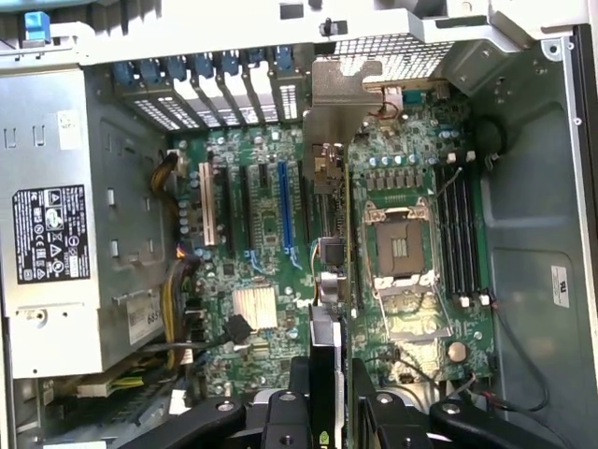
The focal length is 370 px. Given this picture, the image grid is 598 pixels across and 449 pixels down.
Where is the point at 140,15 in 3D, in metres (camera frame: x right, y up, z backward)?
(-0.183, 0.247, -0.421)

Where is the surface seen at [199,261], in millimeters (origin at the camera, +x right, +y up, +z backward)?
(-91, -30, -339)

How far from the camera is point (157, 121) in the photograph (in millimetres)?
352

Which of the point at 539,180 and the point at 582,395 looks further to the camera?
the point at 539,180

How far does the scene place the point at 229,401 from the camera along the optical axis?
102 mm

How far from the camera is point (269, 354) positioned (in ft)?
1.275

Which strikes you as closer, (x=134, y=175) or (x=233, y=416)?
(x=233, y=416)

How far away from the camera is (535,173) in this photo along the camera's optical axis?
0.956ft

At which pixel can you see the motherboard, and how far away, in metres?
(410, 169), 0.390 metres

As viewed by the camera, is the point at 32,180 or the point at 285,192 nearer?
the point at 32,180

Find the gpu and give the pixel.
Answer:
(329, 271)

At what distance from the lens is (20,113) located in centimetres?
24.9

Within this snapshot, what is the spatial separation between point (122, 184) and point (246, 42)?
0.148 meters

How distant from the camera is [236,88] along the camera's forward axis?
302mm

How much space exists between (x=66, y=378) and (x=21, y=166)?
6.61 inches

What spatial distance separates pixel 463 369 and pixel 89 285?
361 mm

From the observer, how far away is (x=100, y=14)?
1.388 ft

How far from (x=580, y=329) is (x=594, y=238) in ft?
0.216

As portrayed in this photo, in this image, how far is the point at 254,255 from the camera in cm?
37.9
